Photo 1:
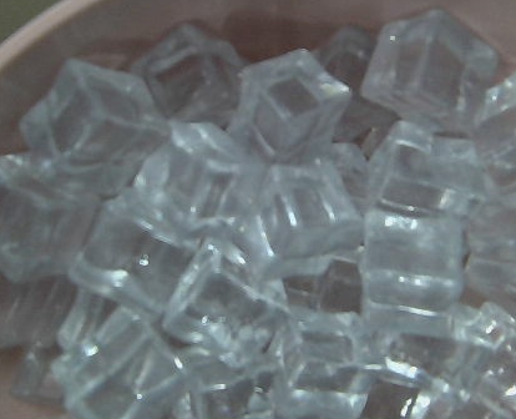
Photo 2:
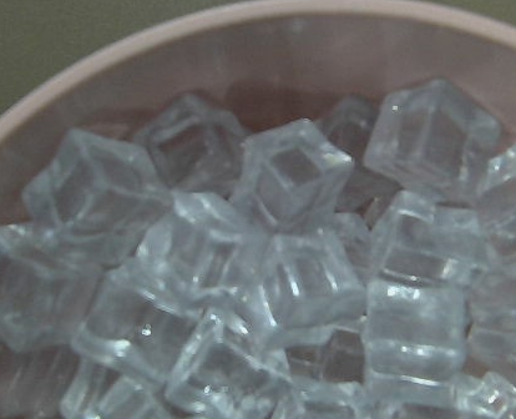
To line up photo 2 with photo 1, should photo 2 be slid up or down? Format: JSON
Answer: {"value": "up"}
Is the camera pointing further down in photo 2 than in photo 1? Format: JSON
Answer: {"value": "no"}
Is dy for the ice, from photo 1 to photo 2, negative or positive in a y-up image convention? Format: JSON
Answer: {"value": "negative"}
